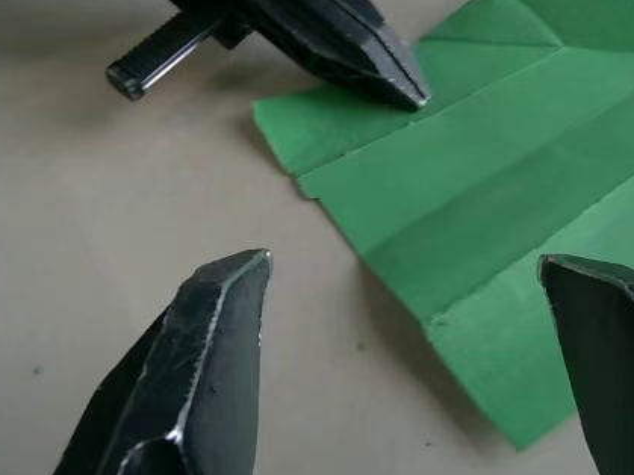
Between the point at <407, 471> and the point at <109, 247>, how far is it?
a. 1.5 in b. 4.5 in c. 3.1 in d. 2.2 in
b. 4.5 in
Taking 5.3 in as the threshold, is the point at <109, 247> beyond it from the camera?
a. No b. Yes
b. Yes
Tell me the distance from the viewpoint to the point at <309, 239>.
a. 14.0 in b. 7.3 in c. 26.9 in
b. 7.3 in
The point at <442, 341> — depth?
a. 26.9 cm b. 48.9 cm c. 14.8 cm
c. 14.8 cm
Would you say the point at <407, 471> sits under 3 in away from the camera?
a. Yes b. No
b. No
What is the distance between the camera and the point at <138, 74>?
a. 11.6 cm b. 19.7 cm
b. 19.7 cm
